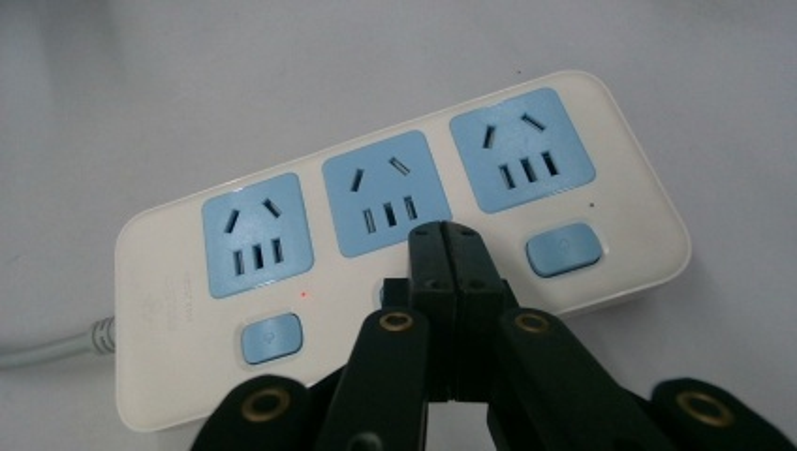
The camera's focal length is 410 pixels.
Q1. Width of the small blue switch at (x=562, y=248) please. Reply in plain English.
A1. The small blue switch at (x=562, y=248): about 1.1 cm.

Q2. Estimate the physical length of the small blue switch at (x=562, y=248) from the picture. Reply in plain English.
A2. It comes to about 1.8 cm.

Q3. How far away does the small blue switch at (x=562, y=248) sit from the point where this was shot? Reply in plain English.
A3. It's roughly 10.8 cm from the lens.

